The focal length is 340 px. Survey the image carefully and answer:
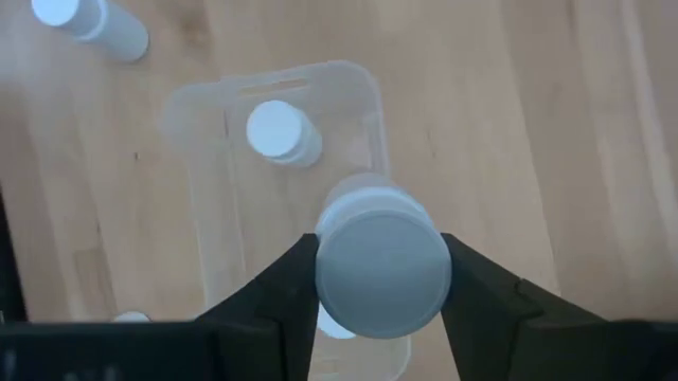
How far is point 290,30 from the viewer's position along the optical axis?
0.914ft

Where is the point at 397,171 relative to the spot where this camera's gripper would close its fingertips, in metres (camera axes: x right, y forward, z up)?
(0.036, 0.163, 0.033)

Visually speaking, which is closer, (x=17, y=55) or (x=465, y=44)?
(x=465, y=44)

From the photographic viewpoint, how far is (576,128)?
0.836 feet

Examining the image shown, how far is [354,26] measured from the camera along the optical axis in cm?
27.2

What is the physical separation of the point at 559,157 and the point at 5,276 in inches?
19.29

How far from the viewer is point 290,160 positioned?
0.232 meters

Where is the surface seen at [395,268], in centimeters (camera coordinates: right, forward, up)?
(1.4, 8.7, -2.0)

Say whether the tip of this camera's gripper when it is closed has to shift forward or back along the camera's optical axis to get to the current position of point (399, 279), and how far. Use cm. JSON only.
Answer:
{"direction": "back", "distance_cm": 2.2}

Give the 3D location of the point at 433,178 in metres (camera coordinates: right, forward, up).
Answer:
(0.075, 0.269, 0.009)

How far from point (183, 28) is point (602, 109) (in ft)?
1.117

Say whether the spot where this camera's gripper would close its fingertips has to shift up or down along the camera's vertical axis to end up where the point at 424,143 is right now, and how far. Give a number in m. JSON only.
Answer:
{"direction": "up", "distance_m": 0.055}

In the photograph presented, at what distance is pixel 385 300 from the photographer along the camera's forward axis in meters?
0.088

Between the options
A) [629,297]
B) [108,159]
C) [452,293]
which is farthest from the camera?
[108,159]

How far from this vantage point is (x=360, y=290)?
88 mm

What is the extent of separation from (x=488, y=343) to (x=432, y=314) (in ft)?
0.080

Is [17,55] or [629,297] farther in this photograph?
[17,55]

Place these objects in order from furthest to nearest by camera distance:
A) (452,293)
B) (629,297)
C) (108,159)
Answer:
1. (108,159)
2. (629,297)
3. (452,293)

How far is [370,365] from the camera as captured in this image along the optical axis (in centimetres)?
28.1

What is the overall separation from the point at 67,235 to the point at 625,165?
0.471 metres

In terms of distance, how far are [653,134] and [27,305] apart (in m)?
0.550

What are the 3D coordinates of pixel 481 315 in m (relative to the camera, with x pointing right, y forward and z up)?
(0.028, 0.067, -0.025)

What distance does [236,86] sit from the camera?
28.6 centimetres

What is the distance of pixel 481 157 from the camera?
0.264 meters

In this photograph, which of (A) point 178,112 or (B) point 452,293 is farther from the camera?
(A) point 178,112

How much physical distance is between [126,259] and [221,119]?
0.154 metres

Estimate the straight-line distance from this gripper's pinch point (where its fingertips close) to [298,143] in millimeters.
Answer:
120
